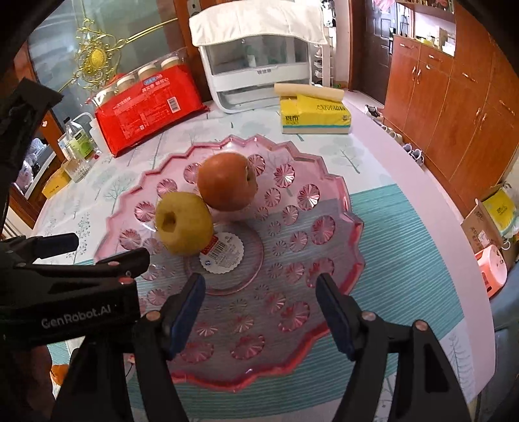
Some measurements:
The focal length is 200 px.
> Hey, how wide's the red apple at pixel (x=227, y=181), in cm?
~6.3 centimetres
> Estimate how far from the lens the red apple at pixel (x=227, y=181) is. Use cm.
~19.1 centimetres
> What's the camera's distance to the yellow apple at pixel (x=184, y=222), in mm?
~176 millimetres
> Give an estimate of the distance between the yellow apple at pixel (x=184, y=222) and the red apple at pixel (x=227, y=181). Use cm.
~5.8 centimetres
